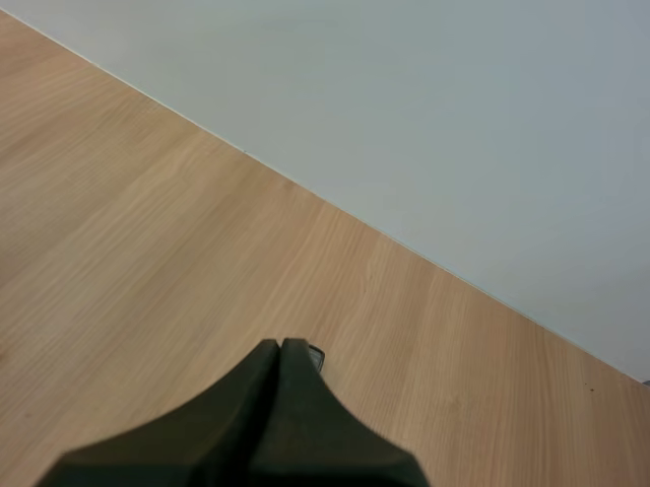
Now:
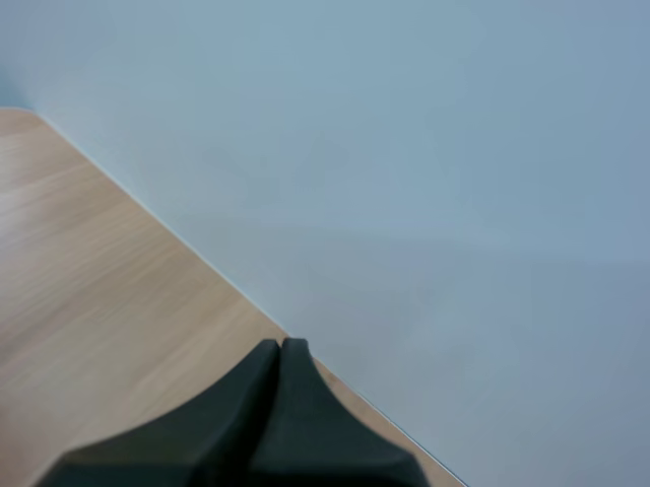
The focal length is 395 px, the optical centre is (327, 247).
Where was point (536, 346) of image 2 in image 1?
[449, 62]
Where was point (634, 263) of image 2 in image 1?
out of view
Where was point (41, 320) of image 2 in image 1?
[14, 144]
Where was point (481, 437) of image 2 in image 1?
[419, 182]
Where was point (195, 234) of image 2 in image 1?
[148, 71]
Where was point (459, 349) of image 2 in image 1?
[396, 94]
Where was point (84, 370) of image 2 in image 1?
[73, 180]
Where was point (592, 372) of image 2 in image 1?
[487, 69]
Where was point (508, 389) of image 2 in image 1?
[434, 118]
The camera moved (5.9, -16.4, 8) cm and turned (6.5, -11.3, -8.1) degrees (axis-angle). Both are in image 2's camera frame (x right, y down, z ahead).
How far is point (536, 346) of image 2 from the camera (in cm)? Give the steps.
In image 1: (449, 62)
Lens distortion: small
With the camera's turn undone = (449, 62) rotated by (-6.5, 11.3, 8.1) degrees = (557, 125)
Shift in y = 125 - 346 = -221 px
Pixels from centre = 125 - 247 = -122 px
Depth = (focal length · move down - pixels from centre · move ahead) / shift = (395 · (-16.4) - (-122) · 8) / (-221) = (-6478 - (-976)) / (-221) = -5502 / (-221) = 24.9 cm
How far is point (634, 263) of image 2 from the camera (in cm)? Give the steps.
In image 1: out of view, so can't triangulate
Estimated depth ≈ 18.1 cm
